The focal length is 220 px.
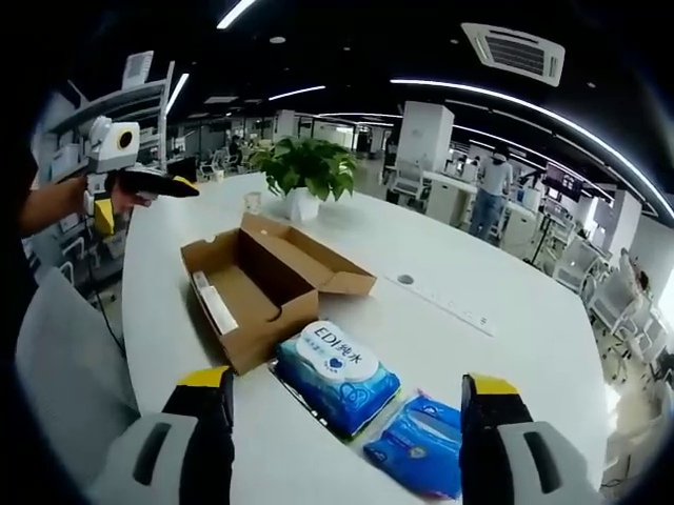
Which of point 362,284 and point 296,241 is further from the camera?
point 296,241

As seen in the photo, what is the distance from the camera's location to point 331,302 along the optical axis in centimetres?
43.2

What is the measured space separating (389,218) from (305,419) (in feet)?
2.70

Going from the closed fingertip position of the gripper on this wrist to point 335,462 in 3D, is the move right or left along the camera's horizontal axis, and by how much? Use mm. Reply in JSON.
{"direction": "left", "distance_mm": 26}

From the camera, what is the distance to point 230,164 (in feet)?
14.77

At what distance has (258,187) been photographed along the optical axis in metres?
1.18

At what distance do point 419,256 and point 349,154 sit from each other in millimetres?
408

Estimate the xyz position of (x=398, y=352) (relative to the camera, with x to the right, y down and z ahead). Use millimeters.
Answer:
(83, 135, 343)

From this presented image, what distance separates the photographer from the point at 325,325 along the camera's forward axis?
0.30 metres

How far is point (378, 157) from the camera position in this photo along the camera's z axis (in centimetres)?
547.3

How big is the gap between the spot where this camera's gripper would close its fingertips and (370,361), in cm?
13.2

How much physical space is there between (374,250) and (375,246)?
2.6cm

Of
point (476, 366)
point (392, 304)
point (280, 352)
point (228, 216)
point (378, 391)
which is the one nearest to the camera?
point (378, 391)

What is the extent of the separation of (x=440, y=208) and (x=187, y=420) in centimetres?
330.5

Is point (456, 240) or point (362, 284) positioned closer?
point (362, 284)

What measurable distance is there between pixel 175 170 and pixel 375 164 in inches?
186.17

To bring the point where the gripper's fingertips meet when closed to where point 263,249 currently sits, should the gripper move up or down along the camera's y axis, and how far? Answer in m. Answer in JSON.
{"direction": "up", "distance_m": 0.096}

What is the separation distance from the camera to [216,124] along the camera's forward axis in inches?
172.78

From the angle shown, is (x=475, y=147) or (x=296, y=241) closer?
(x=296, y=241)

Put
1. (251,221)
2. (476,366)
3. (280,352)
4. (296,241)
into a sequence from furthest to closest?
(296,241) → (251,221) → (476,366) → (280,352)

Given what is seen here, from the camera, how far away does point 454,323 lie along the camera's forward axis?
1.355ft

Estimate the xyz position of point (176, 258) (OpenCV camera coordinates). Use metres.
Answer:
(-0.483, -0.036, 0.488)

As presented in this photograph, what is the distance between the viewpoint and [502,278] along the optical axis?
600 mm

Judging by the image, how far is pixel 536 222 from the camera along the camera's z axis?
6.681 ft

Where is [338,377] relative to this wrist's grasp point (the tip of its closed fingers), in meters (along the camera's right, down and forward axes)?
(-0.022, 0.061, 0.096)

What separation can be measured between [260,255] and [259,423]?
31.0cm

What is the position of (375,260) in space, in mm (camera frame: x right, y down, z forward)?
(72, -28, 592)
